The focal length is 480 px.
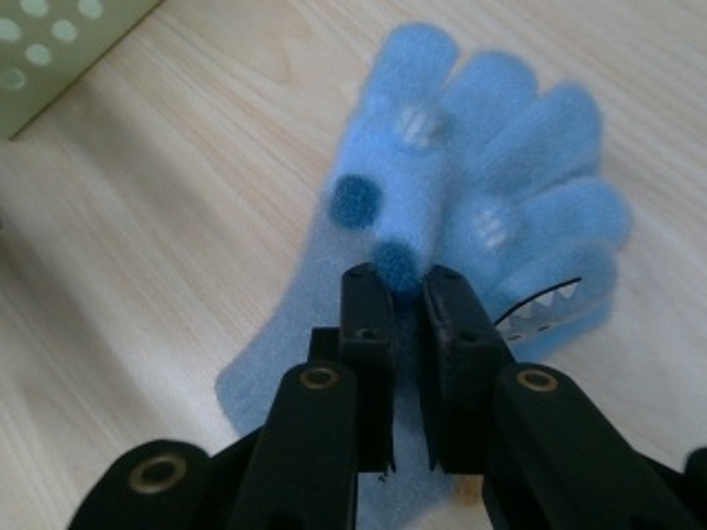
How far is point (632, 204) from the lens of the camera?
0.164 metres

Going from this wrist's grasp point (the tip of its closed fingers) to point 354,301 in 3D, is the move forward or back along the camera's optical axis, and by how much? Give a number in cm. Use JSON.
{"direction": "back", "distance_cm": 3.3}

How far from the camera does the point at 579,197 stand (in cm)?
10.4

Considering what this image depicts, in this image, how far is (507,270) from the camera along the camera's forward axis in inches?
3.98

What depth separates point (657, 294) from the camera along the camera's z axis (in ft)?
0.512

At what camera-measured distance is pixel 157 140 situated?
0.211 meters

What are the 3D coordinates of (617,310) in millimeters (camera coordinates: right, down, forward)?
(87, 15, 158)

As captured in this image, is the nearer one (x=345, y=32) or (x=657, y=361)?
(x=657, y=361)

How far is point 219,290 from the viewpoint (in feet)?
0.619

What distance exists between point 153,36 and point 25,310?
0.450 ft

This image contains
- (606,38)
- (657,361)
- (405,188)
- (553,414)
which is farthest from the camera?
(606,38)

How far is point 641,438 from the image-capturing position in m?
0.148

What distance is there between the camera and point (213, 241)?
19.4cm

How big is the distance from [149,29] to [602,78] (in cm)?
19.9

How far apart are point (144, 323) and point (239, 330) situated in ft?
0.137

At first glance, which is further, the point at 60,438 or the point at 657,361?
the point at 60,438

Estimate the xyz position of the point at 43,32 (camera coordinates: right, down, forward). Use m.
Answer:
(-0.128, -0.096, 0.195)

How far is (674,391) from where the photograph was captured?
0.149 meters

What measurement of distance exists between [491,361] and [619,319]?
0.114 meters

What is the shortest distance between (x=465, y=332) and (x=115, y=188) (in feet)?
0.625

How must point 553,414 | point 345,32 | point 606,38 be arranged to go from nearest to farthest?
1. point 553,414
2. point 606,38
3. point 345,32

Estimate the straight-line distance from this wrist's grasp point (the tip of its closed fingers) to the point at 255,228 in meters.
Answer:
0.094

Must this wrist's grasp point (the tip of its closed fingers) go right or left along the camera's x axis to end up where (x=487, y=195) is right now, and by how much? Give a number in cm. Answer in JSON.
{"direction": "right", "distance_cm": 2.0}

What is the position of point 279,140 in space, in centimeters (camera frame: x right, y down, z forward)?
(-3.1, -5.2, 19.8)

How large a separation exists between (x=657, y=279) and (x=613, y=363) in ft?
0.103

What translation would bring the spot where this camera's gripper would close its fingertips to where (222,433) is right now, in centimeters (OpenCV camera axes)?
(-5.6, 5.6, 6.3)

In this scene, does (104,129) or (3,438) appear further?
(104,129)
